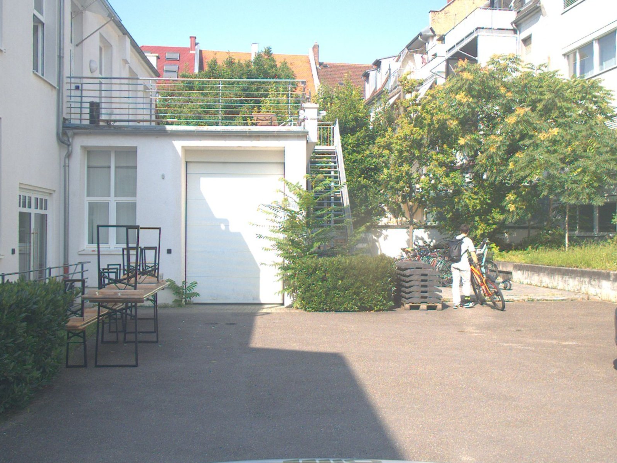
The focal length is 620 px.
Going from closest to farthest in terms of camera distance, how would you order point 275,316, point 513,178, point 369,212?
point 275,316, point 513,178, point 369,212

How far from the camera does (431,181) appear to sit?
22363 millimetres

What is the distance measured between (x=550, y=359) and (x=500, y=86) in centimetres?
1578

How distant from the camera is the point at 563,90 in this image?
21408 mm

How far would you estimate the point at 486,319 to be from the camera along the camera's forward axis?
1207cm

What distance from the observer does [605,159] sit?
18.8 m

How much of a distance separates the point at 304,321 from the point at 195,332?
2279mm

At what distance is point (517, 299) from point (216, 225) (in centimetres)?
750

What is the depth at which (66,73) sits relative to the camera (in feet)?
48.3

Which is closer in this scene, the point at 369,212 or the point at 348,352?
the point at 348,352

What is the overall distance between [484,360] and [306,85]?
30.5 feet

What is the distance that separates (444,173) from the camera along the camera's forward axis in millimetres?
22331

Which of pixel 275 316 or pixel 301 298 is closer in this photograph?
pixel 275 316

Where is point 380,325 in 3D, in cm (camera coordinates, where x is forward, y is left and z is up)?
(1093, -127, -156)

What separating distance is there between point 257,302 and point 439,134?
9585 millimetres

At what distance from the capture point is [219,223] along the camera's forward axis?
15413 mm

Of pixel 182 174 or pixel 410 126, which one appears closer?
pixel 182 174

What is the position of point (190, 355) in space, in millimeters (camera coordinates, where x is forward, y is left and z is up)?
(7788, 1475, -1481)

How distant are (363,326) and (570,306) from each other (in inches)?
234

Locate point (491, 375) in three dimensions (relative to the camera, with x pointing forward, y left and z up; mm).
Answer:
(6982, -2033, -1527)

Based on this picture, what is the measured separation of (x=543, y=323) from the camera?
1137 cm

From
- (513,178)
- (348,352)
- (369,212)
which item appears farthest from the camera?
(369,212)

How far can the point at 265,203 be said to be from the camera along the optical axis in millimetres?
15490
